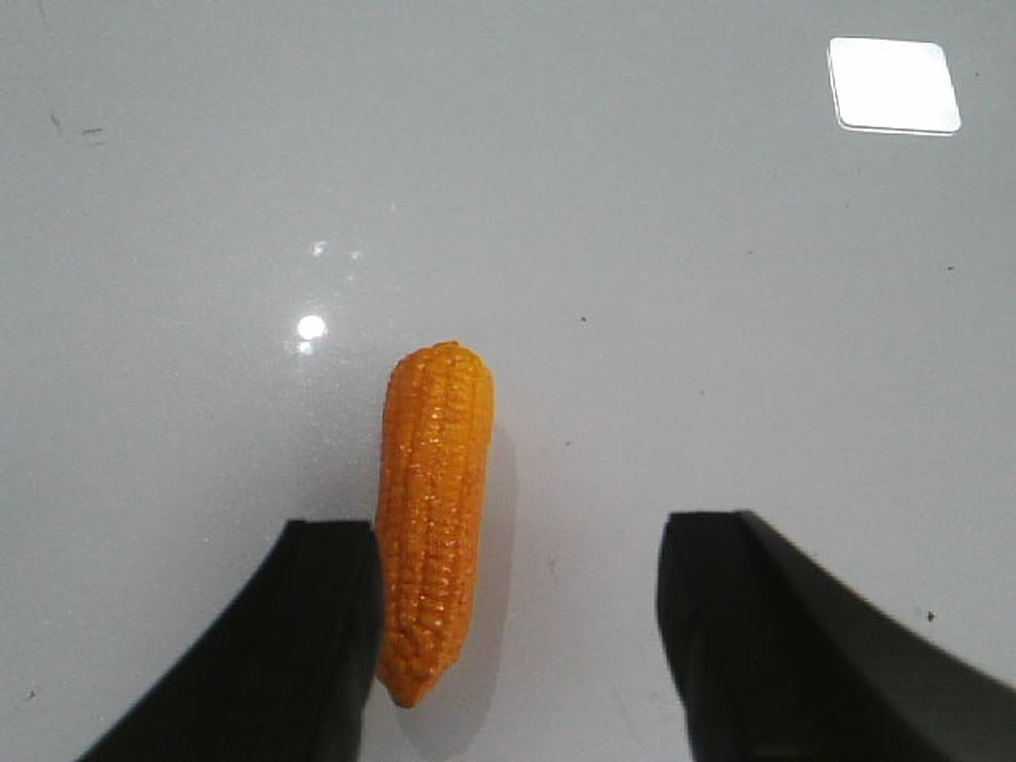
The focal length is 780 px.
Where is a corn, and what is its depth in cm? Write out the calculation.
Location: (438, 405)
Endpoints: (412, 706), (445, 344)
Size in pixels = sqrt((445 - 412)^2 + (706 - 344)^2) = 364 px
Actual size: about 13.4 cm
Depth = focal length * actual size / size in pixels = 780 * 13.4 / 364 = 28.7 cm
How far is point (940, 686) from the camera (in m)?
0.072
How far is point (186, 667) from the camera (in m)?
0.081
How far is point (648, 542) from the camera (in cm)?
32.4
